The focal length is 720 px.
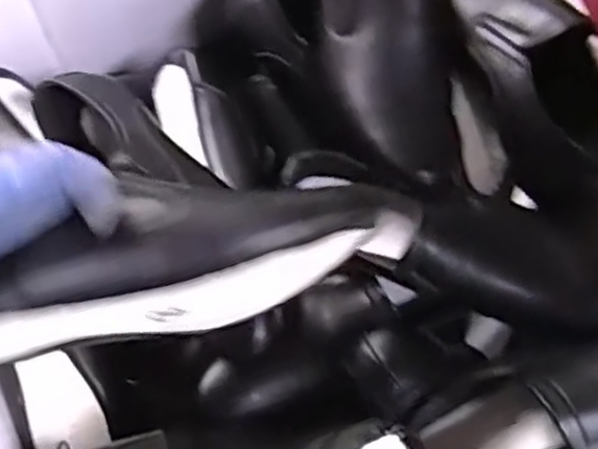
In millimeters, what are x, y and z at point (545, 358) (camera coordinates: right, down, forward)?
(192, 107, 584)

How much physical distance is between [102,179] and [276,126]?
300 millimetres

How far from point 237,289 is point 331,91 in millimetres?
241

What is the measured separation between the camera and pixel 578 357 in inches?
22.71

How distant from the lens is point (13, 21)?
0.68 m

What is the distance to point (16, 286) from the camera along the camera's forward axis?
16.11 inches

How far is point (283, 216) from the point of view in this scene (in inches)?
18.10

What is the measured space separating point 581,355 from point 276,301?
10.07 inches

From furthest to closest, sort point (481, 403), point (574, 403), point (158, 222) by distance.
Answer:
1. point (481, 403)
2. point (574, 403)
3. point (158, 222)

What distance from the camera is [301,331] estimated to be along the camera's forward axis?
62.3cm

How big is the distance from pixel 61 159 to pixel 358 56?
0.29m

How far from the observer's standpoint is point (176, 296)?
445 mm

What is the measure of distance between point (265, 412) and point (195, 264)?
22.9 cm

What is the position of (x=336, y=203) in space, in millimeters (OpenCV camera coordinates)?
(23, -13, 472)

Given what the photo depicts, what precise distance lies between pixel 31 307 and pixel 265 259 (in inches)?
5.72

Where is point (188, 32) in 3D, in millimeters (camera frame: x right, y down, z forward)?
(-118, -199, 760)

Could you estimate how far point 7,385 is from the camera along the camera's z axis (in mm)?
595

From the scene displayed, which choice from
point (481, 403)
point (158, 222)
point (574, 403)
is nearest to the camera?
point (158, 222)

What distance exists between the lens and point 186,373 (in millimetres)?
632

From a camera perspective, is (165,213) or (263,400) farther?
(263,400)

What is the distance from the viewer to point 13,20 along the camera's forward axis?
26.60 inches

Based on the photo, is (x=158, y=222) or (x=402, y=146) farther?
(x=402, y=146)

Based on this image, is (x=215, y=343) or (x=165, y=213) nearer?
(x=165, y=213)
